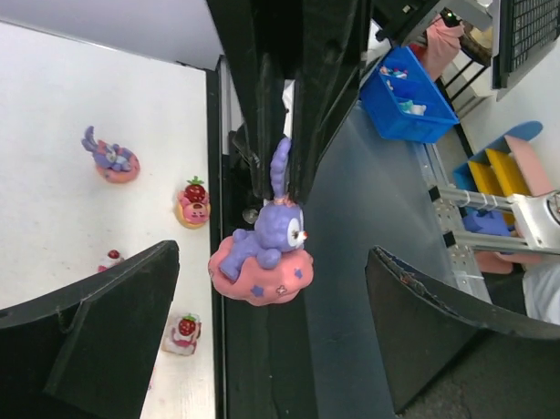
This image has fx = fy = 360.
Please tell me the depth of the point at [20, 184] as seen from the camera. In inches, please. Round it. ~19 inches
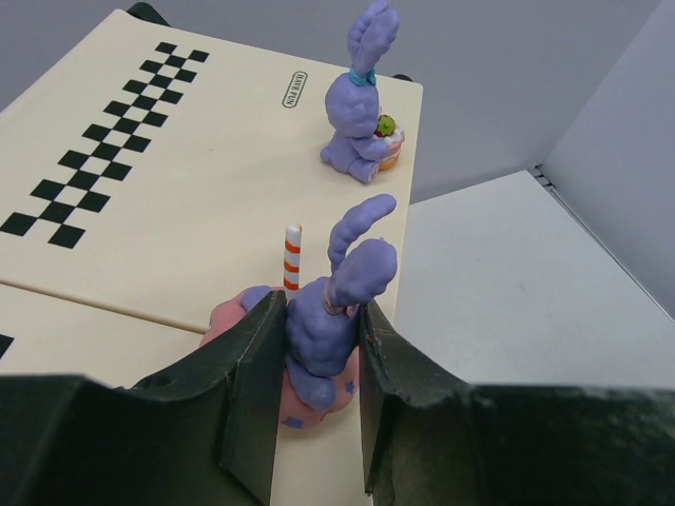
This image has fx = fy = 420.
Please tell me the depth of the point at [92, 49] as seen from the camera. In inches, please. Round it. ~11 inches
